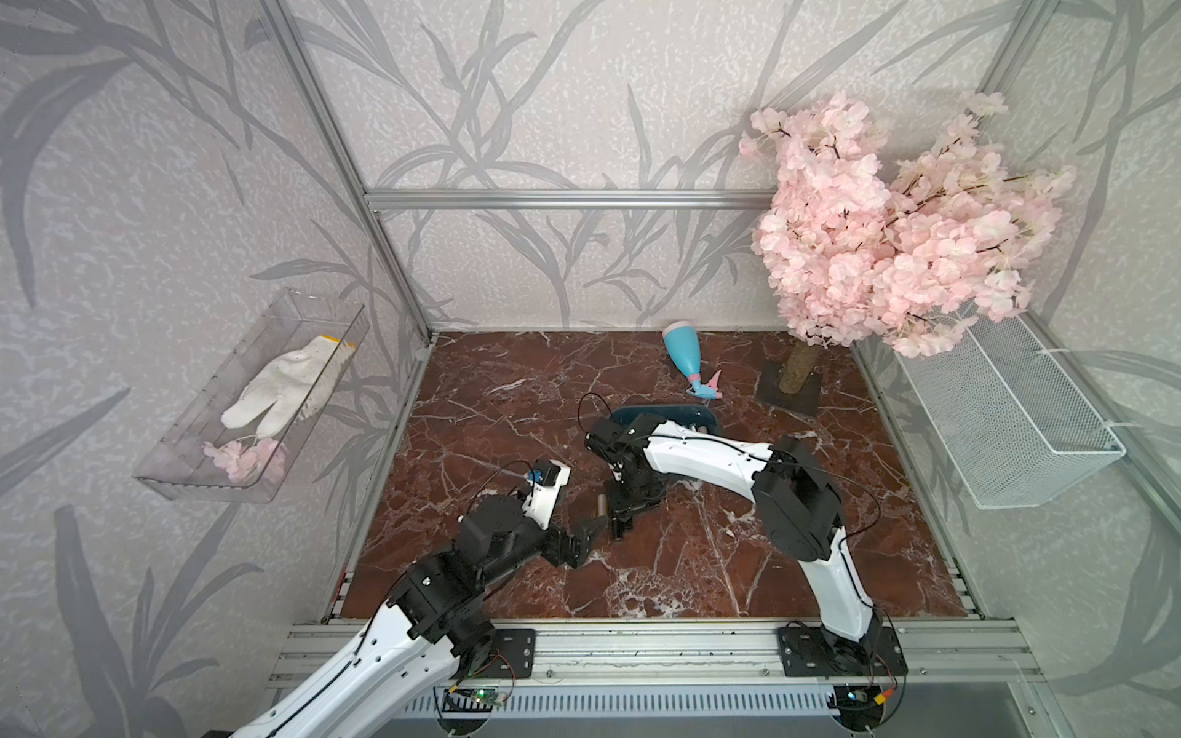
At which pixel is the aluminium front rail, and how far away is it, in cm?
(679, 655), 76.2 cm
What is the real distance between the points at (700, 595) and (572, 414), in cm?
46.6
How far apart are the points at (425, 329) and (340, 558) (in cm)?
59.0
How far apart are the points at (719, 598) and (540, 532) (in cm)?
38.1
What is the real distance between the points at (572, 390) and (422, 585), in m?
0.623
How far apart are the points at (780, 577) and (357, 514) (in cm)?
86.9
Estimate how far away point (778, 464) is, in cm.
56.5
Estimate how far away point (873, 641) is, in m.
0.645
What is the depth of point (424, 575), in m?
0.540
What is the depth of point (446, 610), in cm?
51.6
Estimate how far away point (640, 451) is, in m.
0.649
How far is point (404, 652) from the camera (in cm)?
49.7
